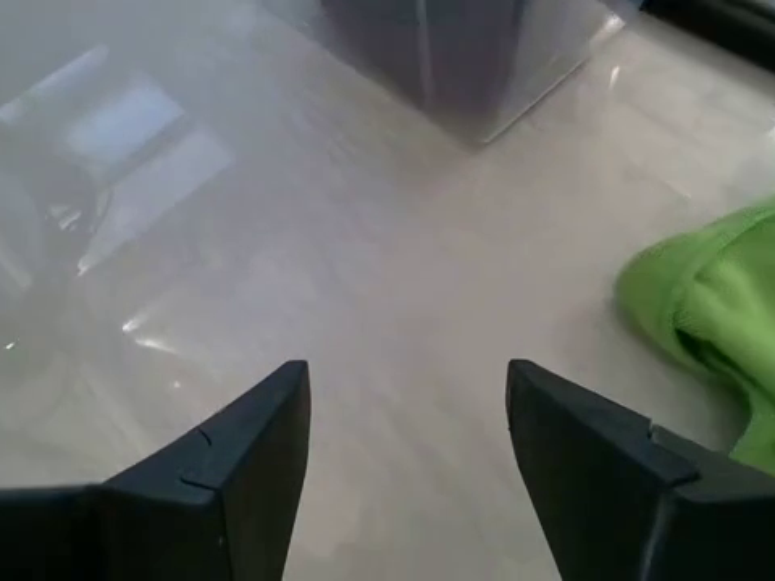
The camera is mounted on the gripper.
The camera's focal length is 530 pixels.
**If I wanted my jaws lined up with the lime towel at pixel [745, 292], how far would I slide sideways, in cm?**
right 13.5 centimeters

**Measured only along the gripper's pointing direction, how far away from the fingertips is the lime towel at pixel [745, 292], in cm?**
roughly 9.1 centimeters

